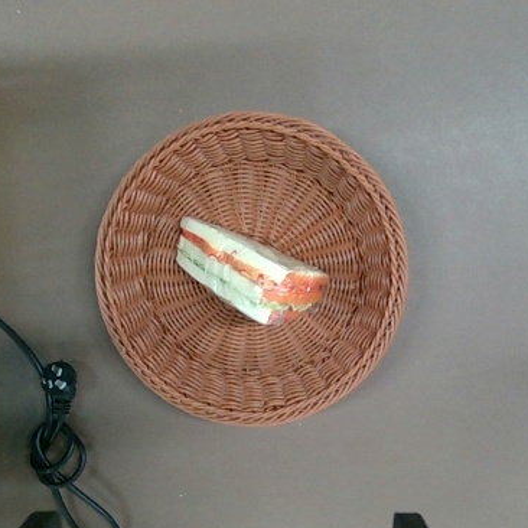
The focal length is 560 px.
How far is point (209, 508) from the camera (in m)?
0.635
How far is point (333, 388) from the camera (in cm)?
54.5
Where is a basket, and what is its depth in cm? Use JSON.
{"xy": [253, 367], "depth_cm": 58.5}
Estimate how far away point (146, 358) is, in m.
0.551
